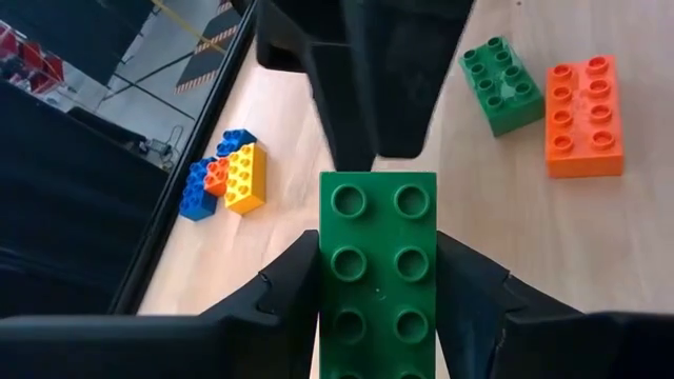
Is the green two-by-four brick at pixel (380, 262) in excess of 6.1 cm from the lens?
Yes.
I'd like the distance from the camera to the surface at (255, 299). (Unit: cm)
6.5
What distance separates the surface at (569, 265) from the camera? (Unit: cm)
16.3
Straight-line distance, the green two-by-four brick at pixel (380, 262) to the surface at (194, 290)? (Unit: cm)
27.4
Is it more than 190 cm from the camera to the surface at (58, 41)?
Yes.
